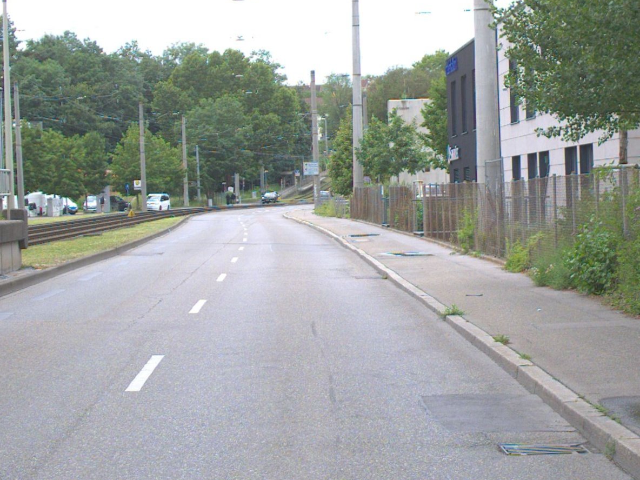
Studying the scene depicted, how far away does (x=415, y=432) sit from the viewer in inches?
464

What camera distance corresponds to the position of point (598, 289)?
78.3ft

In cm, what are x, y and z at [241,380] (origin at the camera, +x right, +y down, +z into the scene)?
(-64, 113, 1503)

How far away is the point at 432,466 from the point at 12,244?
67.4 feet

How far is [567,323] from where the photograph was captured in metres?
19.8

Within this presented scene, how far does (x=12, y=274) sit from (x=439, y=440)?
782 inches

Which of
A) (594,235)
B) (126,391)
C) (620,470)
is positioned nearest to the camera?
(620,470)

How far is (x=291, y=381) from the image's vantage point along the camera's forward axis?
49.2 feet

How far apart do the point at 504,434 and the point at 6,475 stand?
11.3 feet

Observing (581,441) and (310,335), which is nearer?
(581,441)

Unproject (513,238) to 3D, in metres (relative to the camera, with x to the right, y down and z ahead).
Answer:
(3.85, -0.03, 36.91)

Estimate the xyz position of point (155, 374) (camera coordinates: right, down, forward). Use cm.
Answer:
(-138, 112, 1559)

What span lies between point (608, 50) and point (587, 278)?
3525mm

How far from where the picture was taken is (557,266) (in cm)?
2726

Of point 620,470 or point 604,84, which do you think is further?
point 604,84

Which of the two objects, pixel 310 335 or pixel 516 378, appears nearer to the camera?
pixel 516 378

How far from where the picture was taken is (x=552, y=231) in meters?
31.2

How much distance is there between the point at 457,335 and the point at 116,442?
8.72 meters

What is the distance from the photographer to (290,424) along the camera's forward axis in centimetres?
1239

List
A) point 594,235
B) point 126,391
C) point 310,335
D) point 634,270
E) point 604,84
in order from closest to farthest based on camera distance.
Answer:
1. point 126,391
2. point 310,335
3. point 634,270
4. point 594,235
5. point 604,84

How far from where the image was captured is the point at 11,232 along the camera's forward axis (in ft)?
98.4

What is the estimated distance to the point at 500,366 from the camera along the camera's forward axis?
1629cm

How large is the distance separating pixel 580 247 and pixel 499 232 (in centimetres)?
1214
